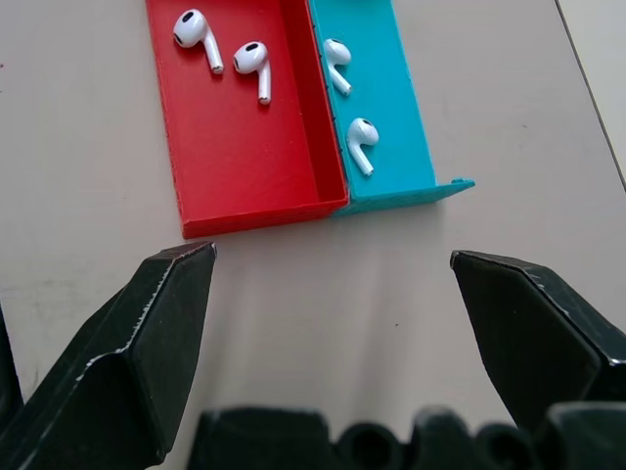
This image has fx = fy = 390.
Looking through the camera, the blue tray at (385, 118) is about 22 cm away.
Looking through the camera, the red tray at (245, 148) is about 19 cm away.
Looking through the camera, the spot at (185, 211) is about 17 cm away.
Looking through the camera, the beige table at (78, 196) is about 16 cm away.
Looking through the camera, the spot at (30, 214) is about 15 cm away.
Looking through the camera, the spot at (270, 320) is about 17 cm away.
